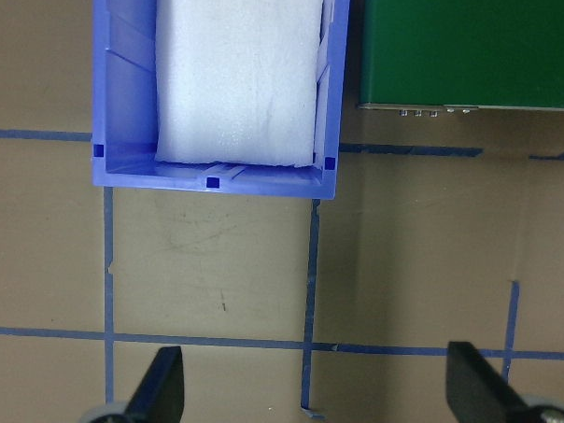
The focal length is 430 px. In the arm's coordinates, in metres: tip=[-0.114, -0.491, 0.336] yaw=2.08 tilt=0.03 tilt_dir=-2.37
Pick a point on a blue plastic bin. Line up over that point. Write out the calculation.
Blue plastic bin: pixel (124, 91)
Spot straight below the gripper: (293, 224)
Gap right in the picture ≈ -0.148 m
Gap up in the picture ≈ 0.137 m
Picture right, in the arm's axes = (cos(yaw), sin(yaw)) = (cos(2.08), sin(2.08)) = (-0.487, 0.873)
Picture up, in the arm's axes = (-sin(yaw), cos(yaw)) = (-0.873, -0.487)
Move = gap right * picture right + gap up * picture up = -0.148 * (-0.487, 0.873) + 0.137 * (-0.873, -0.487) = (-0.048, -0.196) m
Goal = tip + move = (-0.114, -0.491) + (-0.048, -0.196) = (-0.162, -0.687) m
Distance to move = sqrt((-0.048)^2 + (-0.196)^2) = 0.202 m
Lined up before the move (within 0.02 m)? 0.202 >= 0.02, so no
